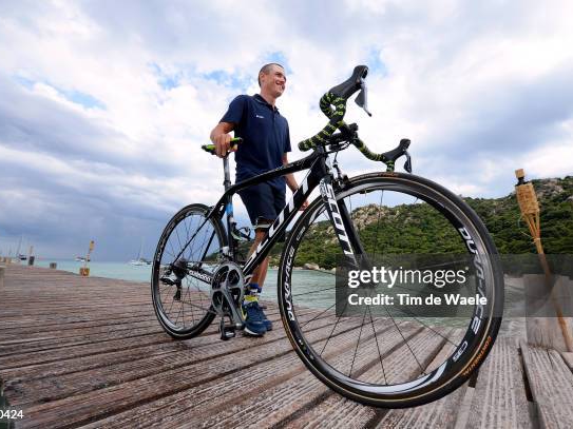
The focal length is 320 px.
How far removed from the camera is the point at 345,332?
333 centimetres

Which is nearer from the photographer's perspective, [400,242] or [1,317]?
[400,242]

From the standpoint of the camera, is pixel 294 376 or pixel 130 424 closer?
pixel 130 424

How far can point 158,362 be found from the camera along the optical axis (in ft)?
7.18

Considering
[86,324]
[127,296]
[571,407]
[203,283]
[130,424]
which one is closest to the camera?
[130,424]

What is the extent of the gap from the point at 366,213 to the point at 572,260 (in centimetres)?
3264

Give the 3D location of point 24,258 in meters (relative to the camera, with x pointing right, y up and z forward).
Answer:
(-60.83, -10.30, 73.55)

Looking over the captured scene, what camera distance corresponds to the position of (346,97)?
177 centimetres

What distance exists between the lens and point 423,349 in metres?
2.83

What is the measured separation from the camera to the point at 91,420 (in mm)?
1367

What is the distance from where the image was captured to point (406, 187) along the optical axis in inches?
61.6

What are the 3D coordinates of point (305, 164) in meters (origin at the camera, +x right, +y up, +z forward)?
(0.12, 0.31, 2.04)

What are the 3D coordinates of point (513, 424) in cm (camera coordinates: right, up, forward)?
(106, -98, 155)

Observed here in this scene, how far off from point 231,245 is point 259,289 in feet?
1.40

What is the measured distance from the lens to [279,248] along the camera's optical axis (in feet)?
6.75

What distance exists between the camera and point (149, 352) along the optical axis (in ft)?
7.92

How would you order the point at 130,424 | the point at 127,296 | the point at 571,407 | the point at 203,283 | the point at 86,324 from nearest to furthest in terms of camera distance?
the point at 130,424, the point at 571,407, the point at 203,283, the point at 86,324, the point at 127,296

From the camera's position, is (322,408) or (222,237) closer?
(322,408)

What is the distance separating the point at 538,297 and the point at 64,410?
414 centimetres

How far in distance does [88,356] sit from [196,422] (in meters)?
1.27

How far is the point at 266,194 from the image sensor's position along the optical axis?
9.39 ft

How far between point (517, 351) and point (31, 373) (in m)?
3.73

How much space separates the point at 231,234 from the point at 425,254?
147 cm
